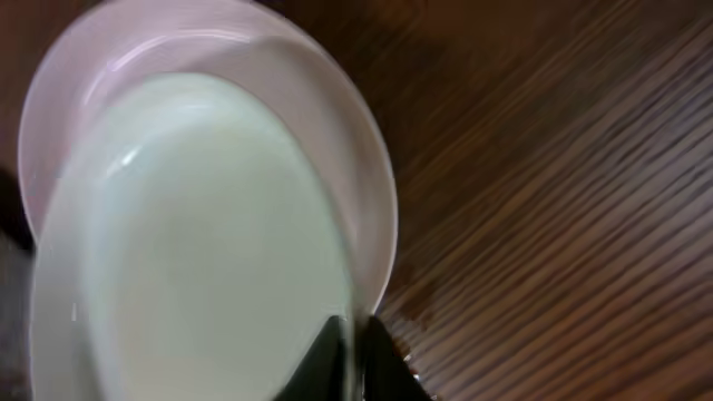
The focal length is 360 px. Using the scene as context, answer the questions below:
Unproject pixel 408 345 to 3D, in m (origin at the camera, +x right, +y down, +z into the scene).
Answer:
(0.028, 0.076, 0.186)

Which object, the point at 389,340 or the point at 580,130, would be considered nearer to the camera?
the point at 389,340

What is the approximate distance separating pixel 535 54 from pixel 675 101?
5.8 cm

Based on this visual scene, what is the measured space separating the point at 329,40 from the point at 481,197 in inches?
3.88

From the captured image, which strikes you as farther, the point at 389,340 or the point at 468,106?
the point at 468,106

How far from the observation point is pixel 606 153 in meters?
0.152

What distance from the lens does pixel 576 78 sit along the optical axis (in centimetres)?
14.9

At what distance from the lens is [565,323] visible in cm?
16.9

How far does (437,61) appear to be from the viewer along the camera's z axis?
0.156 m

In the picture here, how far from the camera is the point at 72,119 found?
152mm

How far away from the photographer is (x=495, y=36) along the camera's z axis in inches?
5.90

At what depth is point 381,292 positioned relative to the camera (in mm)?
182

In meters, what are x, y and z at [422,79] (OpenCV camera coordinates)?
(0.031, -0.053, 0.159)

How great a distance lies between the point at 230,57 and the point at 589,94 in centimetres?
15.1

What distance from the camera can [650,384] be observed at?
6.61 inches

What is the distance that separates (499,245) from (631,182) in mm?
60

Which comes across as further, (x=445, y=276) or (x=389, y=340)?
(x=445, y=276)
